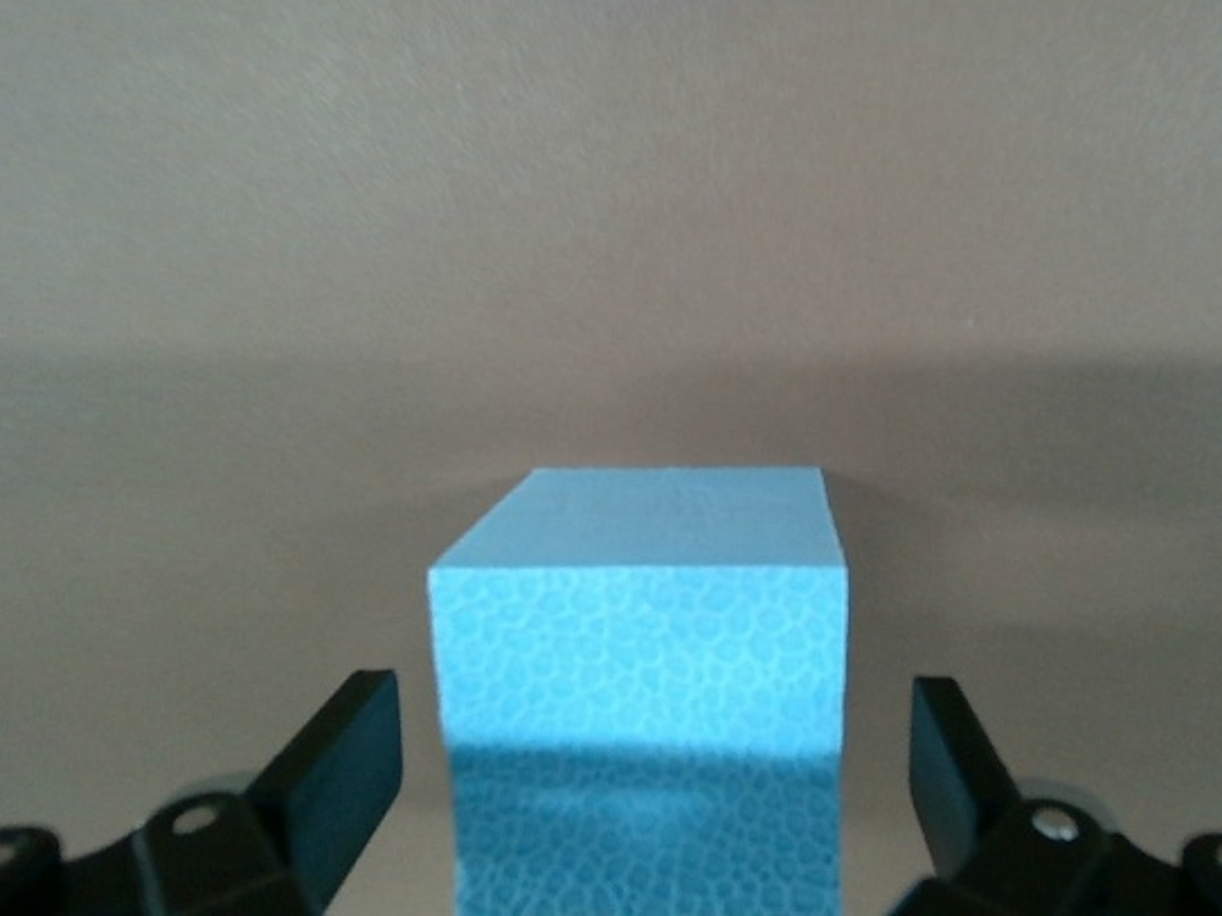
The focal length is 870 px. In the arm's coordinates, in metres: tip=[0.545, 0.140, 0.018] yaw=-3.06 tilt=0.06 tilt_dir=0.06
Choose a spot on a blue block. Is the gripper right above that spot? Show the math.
Blue block: at (638, 624)
Spot straight below the gripper: (664, 696)
Offset right in the image ≈ 0.001 m
Offset up in the image ≈ 0.029 m
Image right, in the arm's axes = (cos(yaw), sin(yaw)) = (cos(-3.06), sin(-3.06)) = (-0.997, -0.082)
Image up, in the arm's axes = (-sin(yaw), cos(yaw)) = (0.082, -0.997)
Move = offset right * image right + offset up * image up = 0.001 * (-0.997, -0.082) + 0.029 * (0.082, -0.997) = (0.001, -0.029) m
Target = tip + move = (0.545, 0.140) + (0.001, -0.029) = (0.546, 0.111) m
Distance to move = sqrt(0.001^2 + (-0.029)^2) = 0.029 m
Lined up (within 0.02 m)? 0.029 >= 0.02, so no
